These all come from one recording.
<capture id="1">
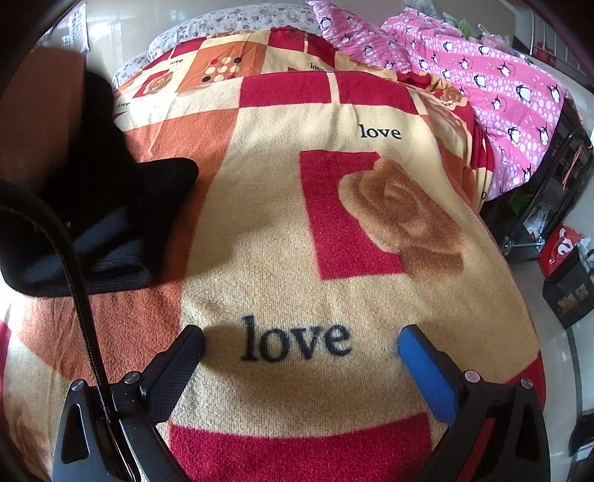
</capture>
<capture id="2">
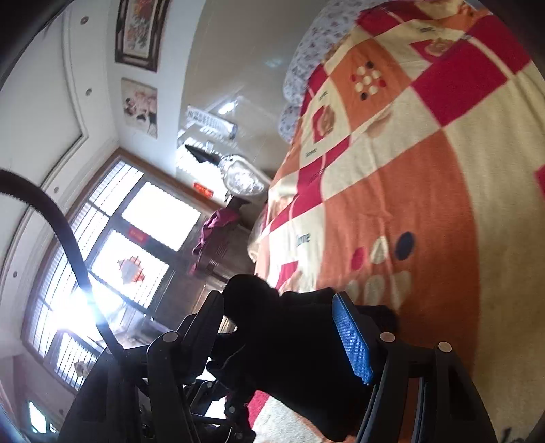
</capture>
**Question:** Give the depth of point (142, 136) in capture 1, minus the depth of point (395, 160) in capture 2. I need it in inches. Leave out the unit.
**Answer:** 1.6

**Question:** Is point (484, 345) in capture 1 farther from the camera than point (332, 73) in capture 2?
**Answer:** No.

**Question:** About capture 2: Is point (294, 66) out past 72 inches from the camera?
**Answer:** No.

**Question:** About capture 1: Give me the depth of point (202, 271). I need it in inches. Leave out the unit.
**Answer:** 6.1

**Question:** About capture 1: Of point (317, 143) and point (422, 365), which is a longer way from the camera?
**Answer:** point (317, 143)

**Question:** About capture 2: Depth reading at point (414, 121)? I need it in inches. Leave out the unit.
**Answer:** 7.3

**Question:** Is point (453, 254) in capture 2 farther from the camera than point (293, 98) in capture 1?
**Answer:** No.

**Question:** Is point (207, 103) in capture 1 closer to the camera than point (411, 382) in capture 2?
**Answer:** No.

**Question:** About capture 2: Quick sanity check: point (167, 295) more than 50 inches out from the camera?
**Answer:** Yes.

